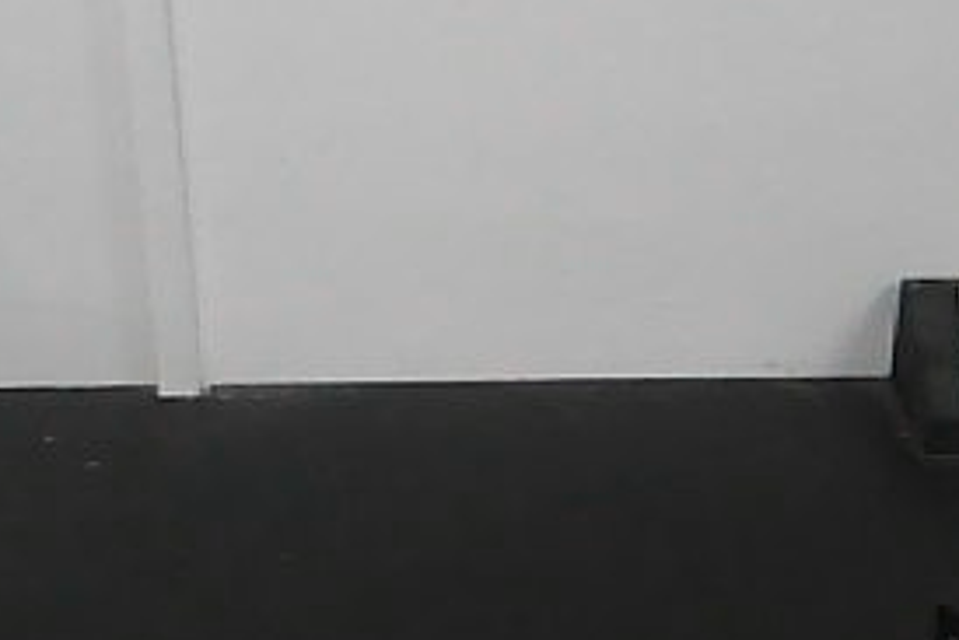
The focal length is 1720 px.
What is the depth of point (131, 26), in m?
0.944
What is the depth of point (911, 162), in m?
0.998
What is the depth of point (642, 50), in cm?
96.8
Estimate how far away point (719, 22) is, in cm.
96.1
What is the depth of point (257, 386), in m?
1.045
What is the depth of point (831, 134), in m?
0.992
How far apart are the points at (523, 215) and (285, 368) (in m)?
0.176
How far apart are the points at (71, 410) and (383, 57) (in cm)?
28.1
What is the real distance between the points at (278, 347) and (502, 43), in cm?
23.5
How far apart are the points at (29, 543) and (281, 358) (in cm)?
20.7
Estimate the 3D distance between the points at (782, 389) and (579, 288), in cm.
13.9
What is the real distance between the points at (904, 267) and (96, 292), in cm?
48.0
